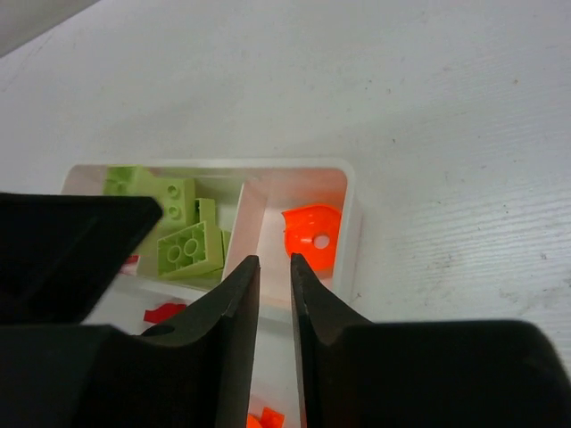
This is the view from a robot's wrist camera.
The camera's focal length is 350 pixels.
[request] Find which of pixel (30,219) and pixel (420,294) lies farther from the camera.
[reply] Pixel (420,294).
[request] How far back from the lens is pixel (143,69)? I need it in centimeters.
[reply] 42.9 centimetres.
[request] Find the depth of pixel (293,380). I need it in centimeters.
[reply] 24.7 centimetres.
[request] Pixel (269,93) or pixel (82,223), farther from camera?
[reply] Pixel (269,93).
